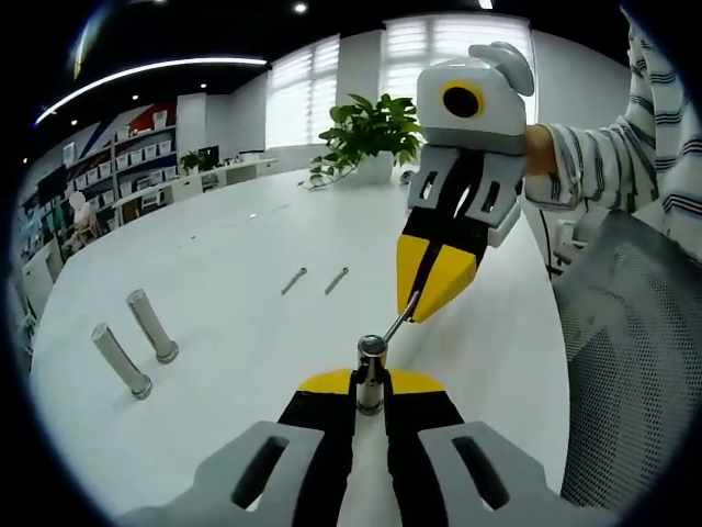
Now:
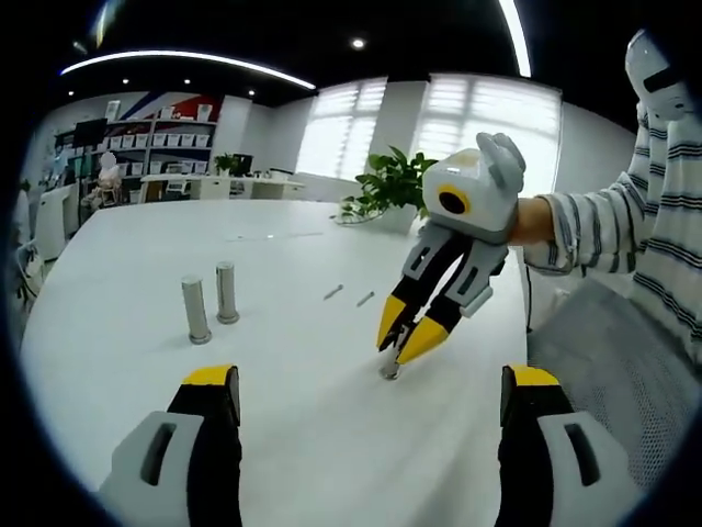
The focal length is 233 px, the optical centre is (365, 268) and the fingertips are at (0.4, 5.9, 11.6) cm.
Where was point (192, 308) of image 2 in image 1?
[115, 362]
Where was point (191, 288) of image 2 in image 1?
[101, 341]
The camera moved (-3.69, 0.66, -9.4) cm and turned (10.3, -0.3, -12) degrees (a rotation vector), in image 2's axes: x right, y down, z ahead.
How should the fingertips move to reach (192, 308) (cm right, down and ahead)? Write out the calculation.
In image 1: (115, 362)
Lens distortion: too large to triangulate
Estimated depth ≈ 16.3 cm
Right of the camera ≈ -15.5 cm
Down from the camera ≈ 3.6 cm
Offset = (right, down, depth) - fingertips = (-15.5, 3.6, 16.3) - (0.4, 5.9, 11.6) = (-15.9, -2.3, 4.7) cm
Between the fingers? no
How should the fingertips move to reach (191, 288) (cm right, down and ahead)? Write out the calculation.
In image 1: (101, 341)
Lens distortion: too large to triangulate
Estimated depth ≈ 15.7 cm
Right of the camera ≈ -14.9 cm
Down from the camera ≈ 1.7 cm
Offset = (right, down, depth) - fingertips = (-14.9, 1.7, 15.7) - (0.4, 5.9, 11.6) = (-15.3, -4.2, 4.1) cm
Between the fingers? no
